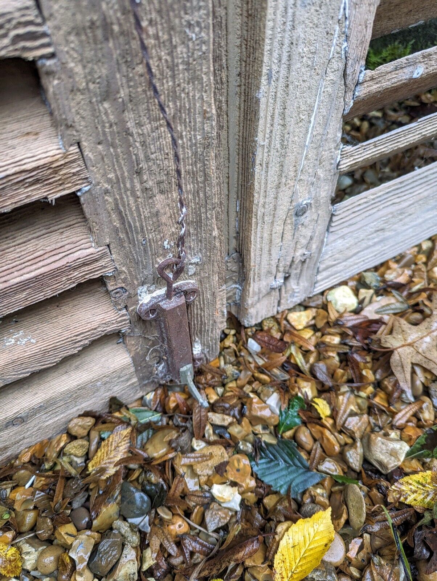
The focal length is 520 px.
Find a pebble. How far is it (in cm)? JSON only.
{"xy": [355, 506], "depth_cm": 46.6}
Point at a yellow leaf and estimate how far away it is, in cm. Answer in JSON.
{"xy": [111, 452], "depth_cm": 48.9}
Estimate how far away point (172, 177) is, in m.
0.363
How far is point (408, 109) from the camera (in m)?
0.640
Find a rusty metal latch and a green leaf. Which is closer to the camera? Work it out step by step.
Rusty metal latch: pixel (174, 323), depth ≈ 44.2 cm
Green leaf: pixel (285, 468), depth ≈ 49.0 cm
Depths: 44.2 < 49.0
Closer to the camera: rusty metal latch
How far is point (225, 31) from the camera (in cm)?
33.6
